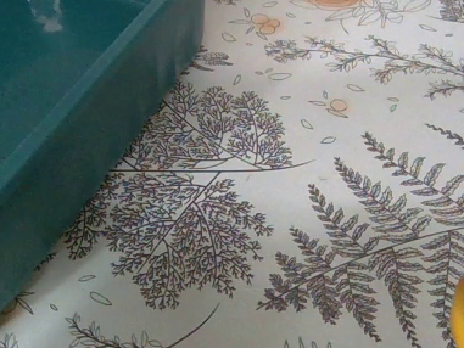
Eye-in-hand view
Input: How deep is the teal tray @ (10, 12) relative to the fingertips, in the gripper's pointing direction?
Output: Around 0.200 metres to go.
Input: Which way should you move, and how far in each direction, so you point directly at the teal tray @ (10, 12)?
Output: The offset is 0.113 metres left and 0.015 metres up.
